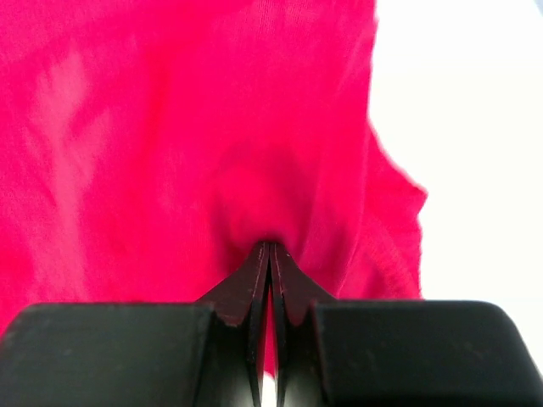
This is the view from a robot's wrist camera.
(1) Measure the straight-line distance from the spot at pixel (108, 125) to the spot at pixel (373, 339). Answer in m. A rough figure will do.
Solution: approximately 0.12 m
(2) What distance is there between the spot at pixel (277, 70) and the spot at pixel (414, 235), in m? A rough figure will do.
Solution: approximately 0.10 m
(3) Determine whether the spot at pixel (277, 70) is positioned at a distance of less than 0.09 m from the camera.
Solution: no
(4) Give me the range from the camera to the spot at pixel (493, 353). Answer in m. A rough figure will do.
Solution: approximately 0.03 m
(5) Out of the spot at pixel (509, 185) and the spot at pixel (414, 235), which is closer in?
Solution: the spot at pixel (414, 235)
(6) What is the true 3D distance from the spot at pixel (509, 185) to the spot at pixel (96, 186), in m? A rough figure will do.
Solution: approximately 0.21 m
